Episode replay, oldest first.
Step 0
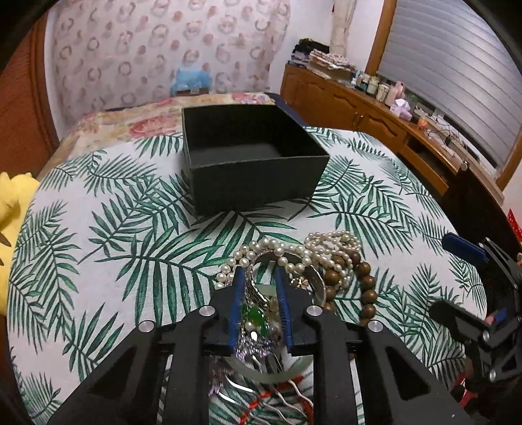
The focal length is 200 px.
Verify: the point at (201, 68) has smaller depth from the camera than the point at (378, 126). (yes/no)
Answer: No.
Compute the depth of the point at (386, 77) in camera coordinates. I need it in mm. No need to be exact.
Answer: 1175mm.
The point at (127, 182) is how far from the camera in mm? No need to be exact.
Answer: 191mm.
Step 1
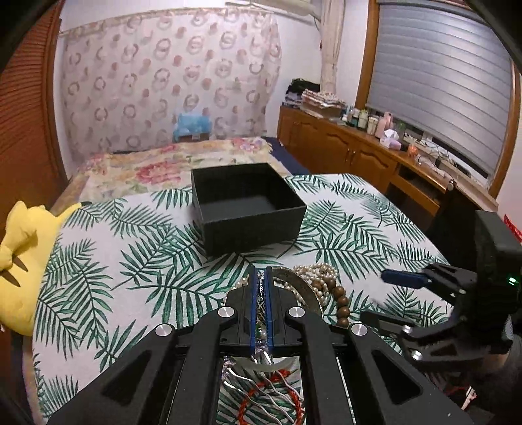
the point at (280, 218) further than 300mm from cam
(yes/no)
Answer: No.
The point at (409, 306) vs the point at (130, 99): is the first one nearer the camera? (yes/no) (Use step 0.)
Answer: Yes.
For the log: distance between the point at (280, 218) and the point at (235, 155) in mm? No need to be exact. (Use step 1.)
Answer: 1083mm.
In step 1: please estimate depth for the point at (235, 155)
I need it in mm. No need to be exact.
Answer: 1220mm.
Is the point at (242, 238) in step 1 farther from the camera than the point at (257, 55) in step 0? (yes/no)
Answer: No.
